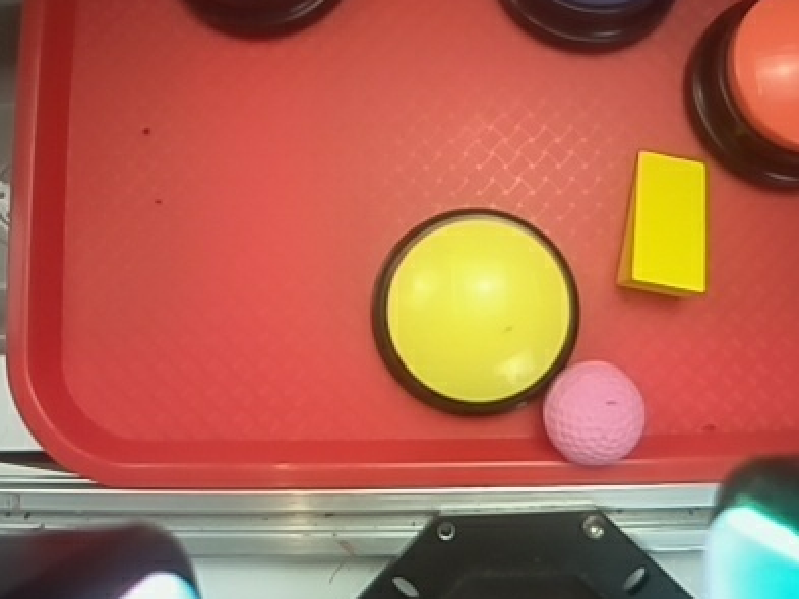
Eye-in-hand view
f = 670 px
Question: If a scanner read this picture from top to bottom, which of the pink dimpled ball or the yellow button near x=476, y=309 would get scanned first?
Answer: the yellow button

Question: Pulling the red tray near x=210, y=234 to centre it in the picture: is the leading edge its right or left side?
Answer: right

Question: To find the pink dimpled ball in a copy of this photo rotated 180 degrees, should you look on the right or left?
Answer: left

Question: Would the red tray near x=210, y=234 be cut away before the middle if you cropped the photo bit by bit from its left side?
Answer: yes

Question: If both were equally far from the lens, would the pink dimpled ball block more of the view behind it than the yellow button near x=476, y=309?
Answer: no

